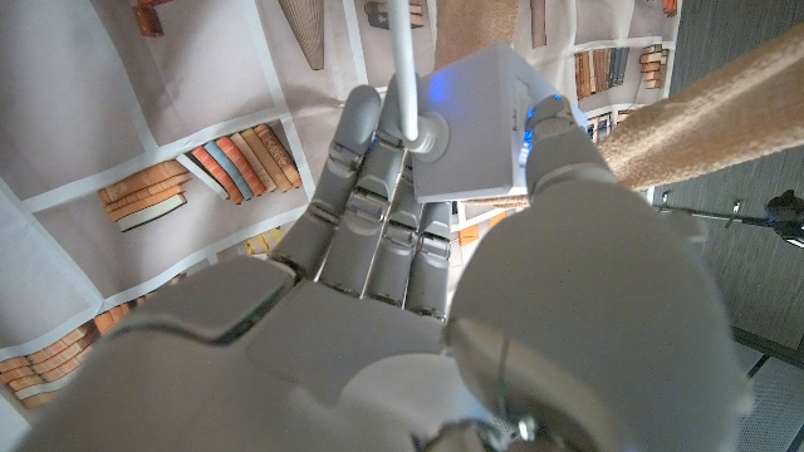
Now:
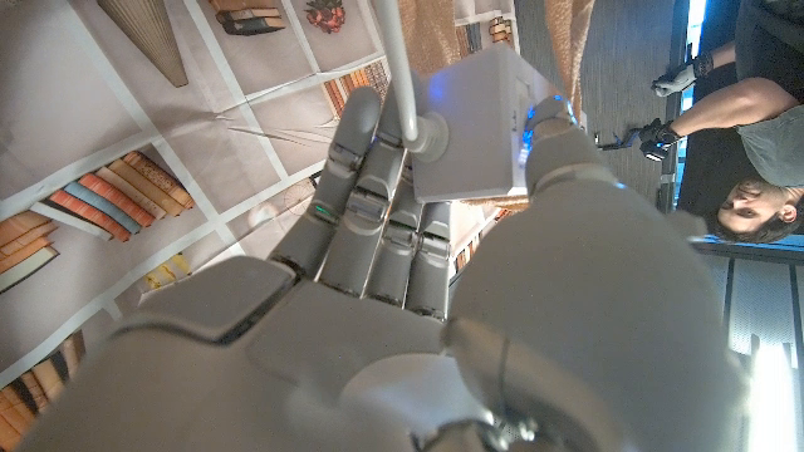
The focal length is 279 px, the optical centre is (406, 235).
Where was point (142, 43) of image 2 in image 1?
[296, 24]
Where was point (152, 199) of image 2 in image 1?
[268, 171]
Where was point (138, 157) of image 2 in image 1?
[266, 130]
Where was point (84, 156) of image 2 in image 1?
[225, 120]
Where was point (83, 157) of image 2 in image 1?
[224, 121]
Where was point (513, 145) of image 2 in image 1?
moved
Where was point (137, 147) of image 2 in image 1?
[268, 120]
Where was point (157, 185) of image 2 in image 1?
[275, 159]
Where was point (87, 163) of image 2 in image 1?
[226, 127]
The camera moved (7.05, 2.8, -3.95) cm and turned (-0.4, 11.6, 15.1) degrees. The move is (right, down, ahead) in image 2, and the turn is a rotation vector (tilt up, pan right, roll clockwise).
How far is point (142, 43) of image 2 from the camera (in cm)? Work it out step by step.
Match in image 1: (296, 24)
Lens distortion: small, but non-square pixels can throw off triangulation
Estimated depth ≈ 42.6 cm
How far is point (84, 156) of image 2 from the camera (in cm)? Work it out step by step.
Match in image 1: (225, 120)
Lens distortion: small, but non-square pixels can throw off triangulation
Estimated depth ≈ 41.1 cm
